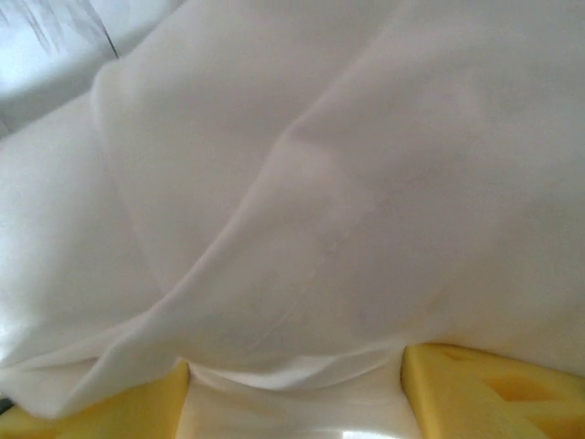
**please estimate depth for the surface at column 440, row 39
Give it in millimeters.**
Approximately 70 mm.

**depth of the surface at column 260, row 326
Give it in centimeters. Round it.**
7 cm from the camera.

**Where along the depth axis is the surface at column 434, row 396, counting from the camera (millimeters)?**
The camera is 76 mm from the surface at column 434, row 396.

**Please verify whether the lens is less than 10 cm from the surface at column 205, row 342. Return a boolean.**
True

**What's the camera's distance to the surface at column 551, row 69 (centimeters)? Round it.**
Somewhere near 7 cm.

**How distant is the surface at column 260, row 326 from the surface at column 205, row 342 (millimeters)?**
It comes to 12 mm.

